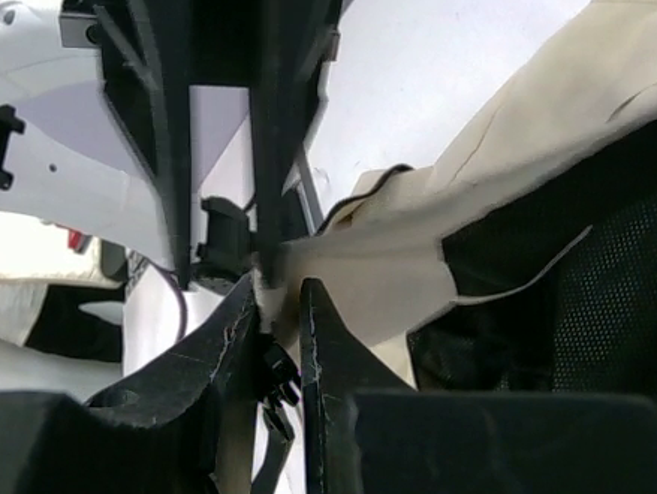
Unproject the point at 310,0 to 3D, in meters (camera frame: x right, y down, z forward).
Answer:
(-0.004, -0.057, 0.133)

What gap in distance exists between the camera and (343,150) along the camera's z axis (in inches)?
24.99

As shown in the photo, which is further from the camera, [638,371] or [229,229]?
[229,229]

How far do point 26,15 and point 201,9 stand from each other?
0.556 ft

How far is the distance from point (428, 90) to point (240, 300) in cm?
46.0

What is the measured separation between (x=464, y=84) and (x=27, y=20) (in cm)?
35.3

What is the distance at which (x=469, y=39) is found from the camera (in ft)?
1.675

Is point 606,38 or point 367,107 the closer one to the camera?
point 606,38

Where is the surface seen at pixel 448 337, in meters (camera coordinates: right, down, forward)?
(0.083, 0.063, 0.420)

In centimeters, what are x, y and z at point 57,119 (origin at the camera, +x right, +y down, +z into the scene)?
(-37.4, -17.6, 78.7)

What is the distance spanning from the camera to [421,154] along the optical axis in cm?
52.9

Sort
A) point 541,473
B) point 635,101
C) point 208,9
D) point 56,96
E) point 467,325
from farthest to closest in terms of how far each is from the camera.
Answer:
point 56,96 > point 467,325 > point 635,101 > point 208,9 > point 541,473

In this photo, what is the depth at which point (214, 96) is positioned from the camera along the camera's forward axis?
83.9 centimetres

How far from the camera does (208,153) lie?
3.006ft

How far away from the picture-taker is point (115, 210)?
49.6cm

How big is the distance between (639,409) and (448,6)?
56.9 cm

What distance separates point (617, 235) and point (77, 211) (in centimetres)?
39.5

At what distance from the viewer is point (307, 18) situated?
13.6 centimetres

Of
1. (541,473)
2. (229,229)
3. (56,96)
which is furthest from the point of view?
(56,96)

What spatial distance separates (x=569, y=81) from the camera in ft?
1.050

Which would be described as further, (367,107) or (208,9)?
(367,107)

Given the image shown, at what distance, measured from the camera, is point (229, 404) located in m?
0.070

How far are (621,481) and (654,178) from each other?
323 mm
